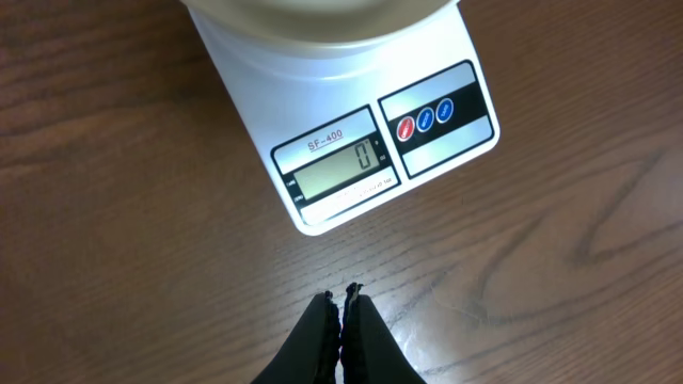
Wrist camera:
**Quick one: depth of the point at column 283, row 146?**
The distance between the lens and the point at column 283, row 146 is 8.2 inches.

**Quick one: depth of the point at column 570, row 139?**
The distance between the lens and the point at column 570, row 139 is 10.2 inches.

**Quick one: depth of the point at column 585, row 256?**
The distance between the lens and the point at column 585, row 256 is 10.5 inches.

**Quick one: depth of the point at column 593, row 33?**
The distance between the lens and the point at column 593, row 33 is 10.1 inches.

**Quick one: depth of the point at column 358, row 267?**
The distance between the lens and the point at column 358, row 267 is 9.5 inches.

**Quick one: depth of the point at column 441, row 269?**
The distance between the lens and the point at column 441, row 269 is 9.8 inches.

